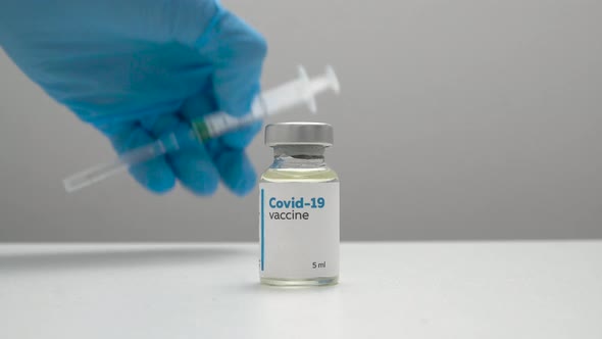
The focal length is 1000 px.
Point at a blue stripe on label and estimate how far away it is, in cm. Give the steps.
Pixel: (262, 233)
Edges: (262, 189), (262, 270)
Span in pixels = 270 - 189 = 81 px
True span ~ 2.5 cm
Depth = focal length * true span / span in pixels = 1000 * 2.5 / 81 = 30.9 cm
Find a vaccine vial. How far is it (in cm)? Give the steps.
Pixel: (298, 208)
Edges: (298, 123), (298, 284)
Span in pixels = 284 - 123 = 161 px
True span ~ 4.9 cm
Depth = focal length * true span / span in pixels = 1000 * 4.9 / 161 = 30.4 cm
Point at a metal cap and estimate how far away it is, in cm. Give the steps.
Pixel: (299, 134)
Edges: (265, 134), (333, 134)
Span in pixels = 333 - 265 = 68 px
True span ~ 2.0 cm
Depth = focal length * true span / span in pixels = 1000 * 2.0 / 68 = 29.4 cm
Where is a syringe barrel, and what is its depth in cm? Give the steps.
Pixel: (282, 98)
Edges: (252, 109), (306, 89)
Span in pixels = sqrt((306 - 252)**2 + (109 - 89)**2) = 58 px
True span ~ 2.4 cm
Depth = focal length * true span / span in pixels = 1000 * 2.4 / 58 = 41.4 cm
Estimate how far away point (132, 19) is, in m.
0.384
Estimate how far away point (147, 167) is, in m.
0.441
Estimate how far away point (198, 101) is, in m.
0.453
